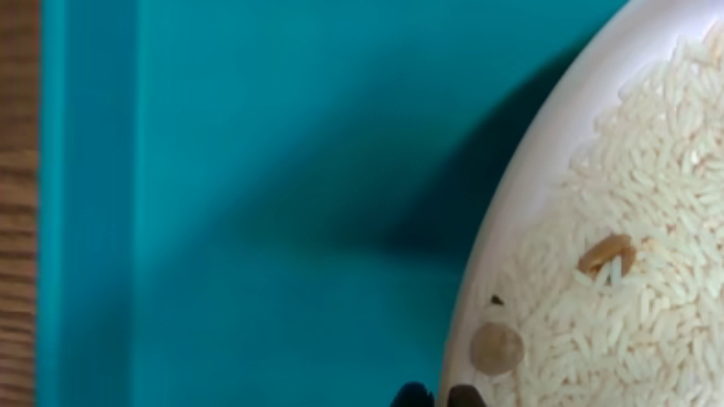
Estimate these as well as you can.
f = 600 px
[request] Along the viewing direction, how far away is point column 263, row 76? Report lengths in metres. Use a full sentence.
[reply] From the viewpoint of this photo, point column 263, row 76 is 0.156m away.
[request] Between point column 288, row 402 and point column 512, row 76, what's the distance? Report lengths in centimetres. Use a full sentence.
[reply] In the real scene, point column 288, row 402 and point column 512, row 76 are separated by 10.2cm, point to point.
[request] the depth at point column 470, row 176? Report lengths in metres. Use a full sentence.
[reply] From the viewpoint of this photo, point column 470, row 176 is 0.150m away.
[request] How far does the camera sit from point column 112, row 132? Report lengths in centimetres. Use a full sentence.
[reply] Point column 112, row 132 has a depth from the camera of 15.7cm.
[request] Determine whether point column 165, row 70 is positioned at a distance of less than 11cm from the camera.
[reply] No
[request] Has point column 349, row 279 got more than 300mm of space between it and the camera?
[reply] No
